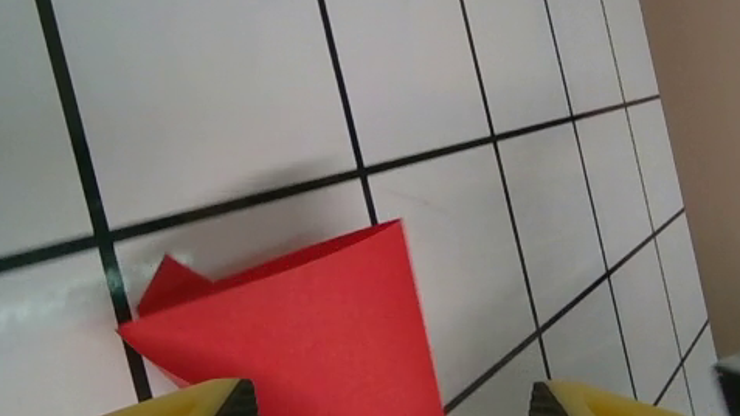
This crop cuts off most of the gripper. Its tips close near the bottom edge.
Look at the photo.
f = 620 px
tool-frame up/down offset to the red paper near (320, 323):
0.037 meters down
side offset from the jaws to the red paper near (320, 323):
0.019 meters to the left
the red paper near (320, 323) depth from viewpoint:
0.168 meters
